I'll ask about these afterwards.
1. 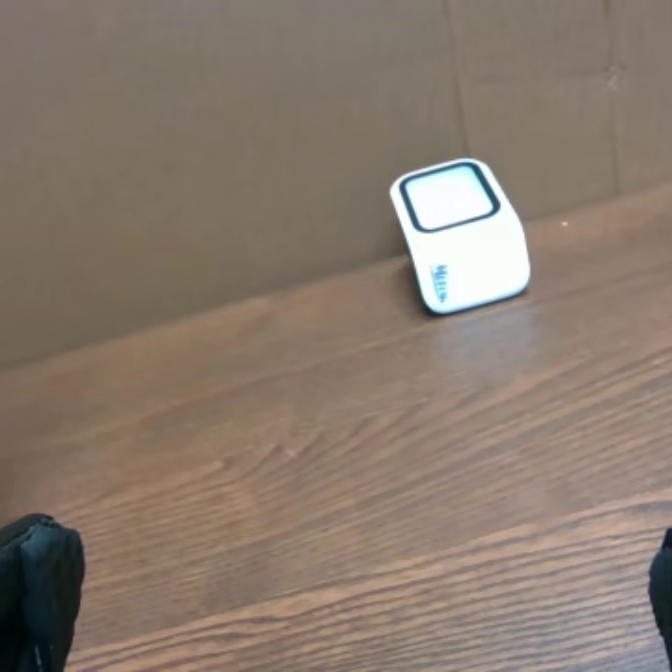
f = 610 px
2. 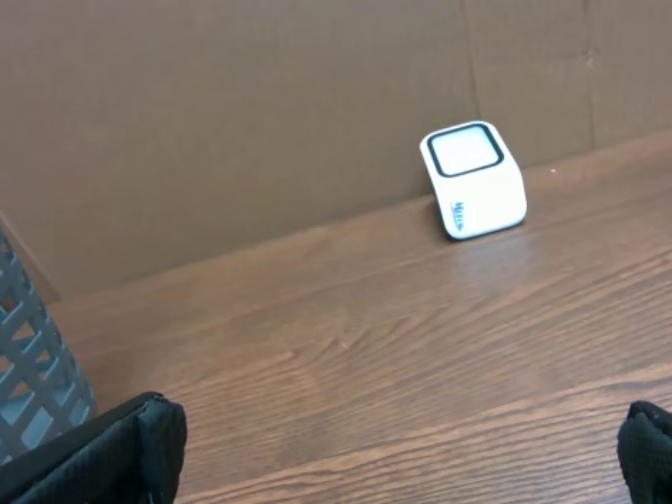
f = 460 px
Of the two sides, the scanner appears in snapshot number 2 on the right.
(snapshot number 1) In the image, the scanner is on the right.
